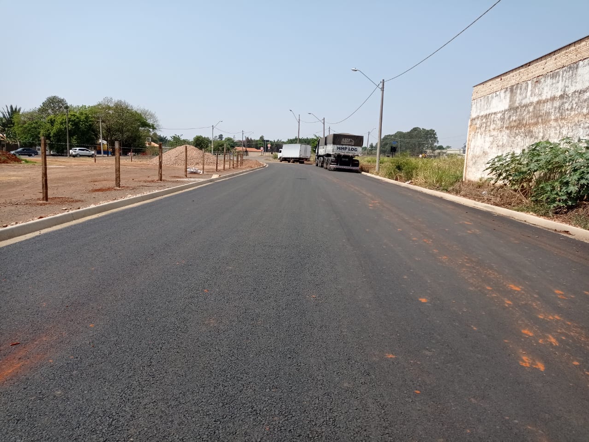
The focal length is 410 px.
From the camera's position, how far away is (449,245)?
706 centimetres

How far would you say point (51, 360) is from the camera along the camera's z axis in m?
2.96

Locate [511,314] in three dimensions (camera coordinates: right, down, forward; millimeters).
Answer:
(2162, 933, 4111)

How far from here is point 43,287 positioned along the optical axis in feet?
14.4

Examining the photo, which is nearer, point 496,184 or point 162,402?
point 162,402

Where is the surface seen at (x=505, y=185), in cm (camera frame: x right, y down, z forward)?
(727, -123, 1425)

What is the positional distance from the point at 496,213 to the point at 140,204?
990 centimetres

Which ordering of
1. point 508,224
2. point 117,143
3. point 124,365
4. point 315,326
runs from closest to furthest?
point 124,365 < point 315,326 < point 508,224 < point 117,143

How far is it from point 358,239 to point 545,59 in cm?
1105

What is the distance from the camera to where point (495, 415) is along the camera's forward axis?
2508 millimetres

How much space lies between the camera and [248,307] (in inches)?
158

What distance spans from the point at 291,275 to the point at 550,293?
9.99ft

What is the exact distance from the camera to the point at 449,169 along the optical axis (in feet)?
71.0

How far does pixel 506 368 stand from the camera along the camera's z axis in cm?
306

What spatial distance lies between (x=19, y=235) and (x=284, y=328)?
550 cm

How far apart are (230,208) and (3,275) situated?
6059mm

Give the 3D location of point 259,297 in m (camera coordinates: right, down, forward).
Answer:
(-0.36, 0.79, 4.30)

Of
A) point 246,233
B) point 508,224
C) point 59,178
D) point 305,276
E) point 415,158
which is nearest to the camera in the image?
point 305,276

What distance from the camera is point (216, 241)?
6.74 metres

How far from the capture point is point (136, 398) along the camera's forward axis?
8.33 feet

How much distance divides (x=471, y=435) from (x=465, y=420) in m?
0.12

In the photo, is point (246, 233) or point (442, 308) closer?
point (442, 308)

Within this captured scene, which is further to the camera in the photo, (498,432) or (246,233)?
(246,233)
